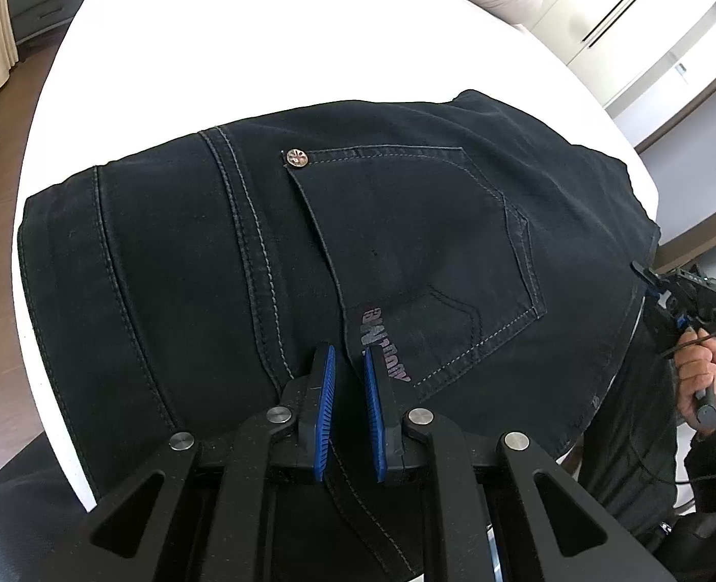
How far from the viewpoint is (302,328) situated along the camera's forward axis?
0.11 m

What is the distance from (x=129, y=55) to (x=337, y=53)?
202 mm

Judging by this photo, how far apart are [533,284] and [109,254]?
0.20 m

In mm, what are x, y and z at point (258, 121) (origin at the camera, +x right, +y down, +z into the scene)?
(-42, -72, 116)

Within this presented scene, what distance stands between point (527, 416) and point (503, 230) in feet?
0.34

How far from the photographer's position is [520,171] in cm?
19.0

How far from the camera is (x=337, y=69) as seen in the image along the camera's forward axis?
23.7 cm

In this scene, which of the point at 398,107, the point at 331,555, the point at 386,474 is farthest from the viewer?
the point at 398,107

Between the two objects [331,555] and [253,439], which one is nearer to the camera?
[253,439]

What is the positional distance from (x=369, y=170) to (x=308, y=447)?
0.368 ft

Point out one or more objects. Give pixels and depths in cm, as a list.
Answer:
- white bed (255, 49): 21.2 cm

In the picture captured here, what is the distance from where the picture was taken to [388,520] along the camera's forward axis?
0.345 ft

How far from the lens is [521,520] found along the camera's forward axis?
45 mm

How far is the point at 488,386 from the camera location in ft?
0.45

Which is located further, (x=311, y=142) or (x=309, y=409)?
(x=311, y=142)

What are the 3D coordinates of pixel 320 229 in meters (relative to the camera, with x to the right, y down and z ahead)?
(-0.014, -0.023, 0.118)

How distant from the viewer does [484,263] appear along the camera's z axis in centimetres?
15.1

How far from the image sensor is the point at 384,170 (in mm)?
137
